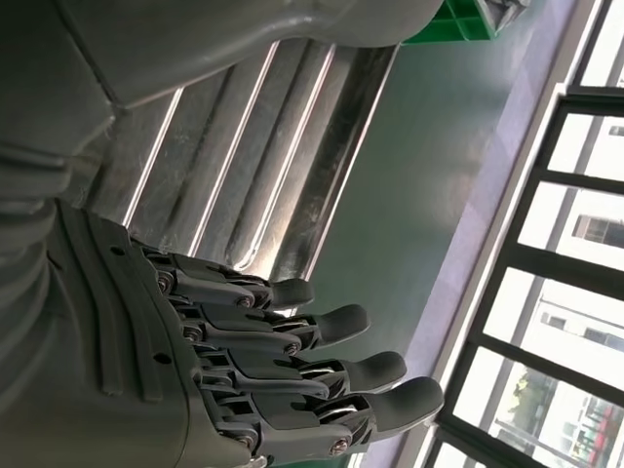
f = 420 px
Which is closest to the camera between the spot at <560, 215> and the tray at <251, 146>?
The tray at <251, 146>, I think.
